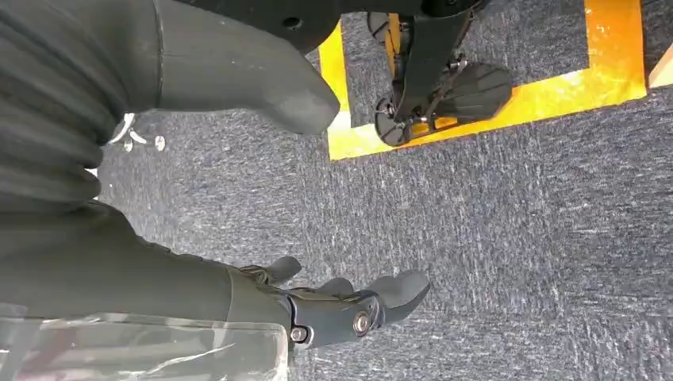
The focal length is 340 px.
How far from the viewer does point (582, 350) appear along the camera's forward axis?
0.481 metres

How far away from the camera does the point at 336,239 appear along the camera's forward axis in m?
0.691

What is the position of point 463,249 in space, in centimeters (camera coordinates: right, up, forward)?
(20.7, -9.3, 56.3)

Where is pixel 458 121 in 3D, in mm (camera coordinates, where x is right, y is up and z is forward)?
(194, 115, 549)

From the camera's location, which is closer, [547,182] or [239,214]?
[547,182]

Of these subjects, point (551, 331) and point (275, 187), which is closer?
point (551, 331)

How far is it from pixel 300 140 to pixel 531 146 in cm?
43.5

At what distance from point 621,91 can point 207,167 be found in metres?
0.847

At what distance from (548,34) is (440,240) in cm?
34.8

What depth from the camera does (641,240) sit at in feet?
1.460

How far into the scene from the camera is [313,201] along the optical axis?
71.8cm

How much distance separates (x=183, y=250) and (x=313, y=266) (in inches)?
17.58

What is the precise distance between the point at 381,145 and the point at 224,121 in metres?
0.441

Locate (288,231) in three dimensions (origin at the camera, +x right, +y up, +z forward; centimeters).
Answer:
(-10.6, -8.4, 75.5)

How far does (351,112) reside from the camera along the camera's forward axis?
66.7cm

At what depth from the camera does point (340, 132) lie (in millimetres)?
680

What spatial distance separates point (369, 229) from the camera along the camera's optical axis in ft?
2.142

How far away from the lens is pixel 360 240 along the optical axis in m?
0.663

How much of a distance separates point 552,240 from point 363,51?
17.89 inches

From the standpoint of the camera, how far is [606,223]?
0.463 metres
